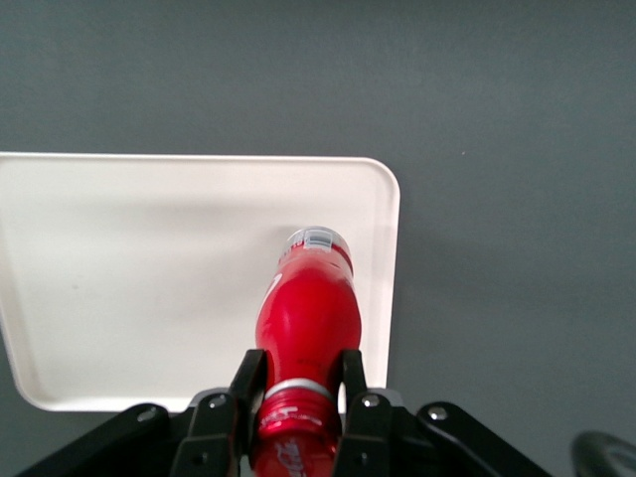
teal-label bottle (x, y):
Can't see any teal-label bottle
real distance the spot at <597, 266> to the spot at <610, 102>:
156 millimetres
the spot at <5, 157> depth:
335 millimetres
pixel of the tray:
<139, 268>
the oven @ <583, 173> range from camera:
Oven not visible
